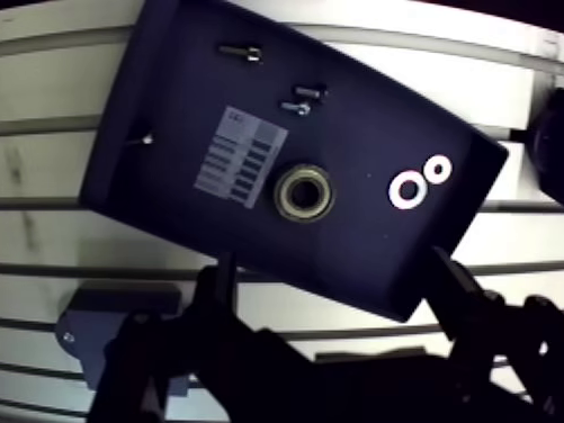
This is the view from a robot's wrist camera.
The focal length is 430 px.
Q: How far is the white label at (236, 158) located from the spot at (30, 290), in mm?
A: 178 mm
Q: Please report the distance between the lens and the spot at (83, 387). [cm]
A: Approximately 30.5 cm.
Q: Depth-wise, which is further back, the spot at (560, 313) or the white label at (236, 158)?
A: The white label at (236, 158) is the farther one.
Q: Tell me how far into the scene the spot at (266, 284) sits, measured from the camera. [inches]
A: I'd estimate 10.9 in.
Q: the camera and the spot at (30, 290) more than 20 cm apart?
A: yes
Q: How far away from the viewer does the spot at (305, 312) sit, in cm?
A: Around 28.8 cm.
